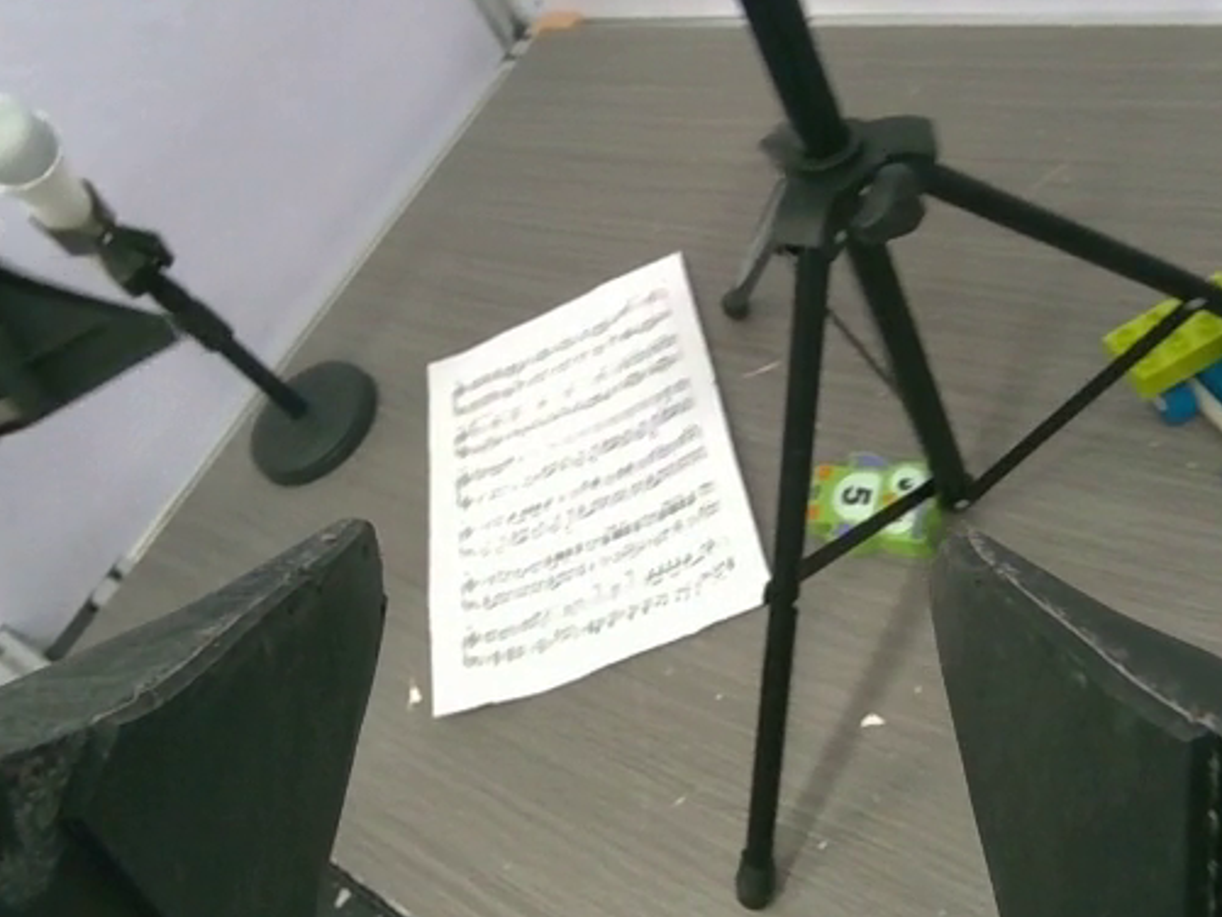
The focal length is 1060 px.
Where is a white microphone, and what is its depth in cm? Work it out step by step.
Pixel: (1, 132)
Endpoints: (11, 197), (55, 130)
Apparent size = sqrt((55 - 11)^2 + (197 - 130)^2) = 80 px
Real size ≈ 4.4 cm
Depth = focal length * real size / apparent size = 1060 * 4.4 / 80 = 58.3 cm
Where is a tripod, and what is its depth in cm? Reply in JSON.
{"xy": [857, 167], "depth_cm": 36.2}
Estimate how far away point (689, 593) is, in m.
0.598
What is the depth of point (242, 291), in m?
0.924
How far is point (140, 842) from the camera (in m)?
0.081
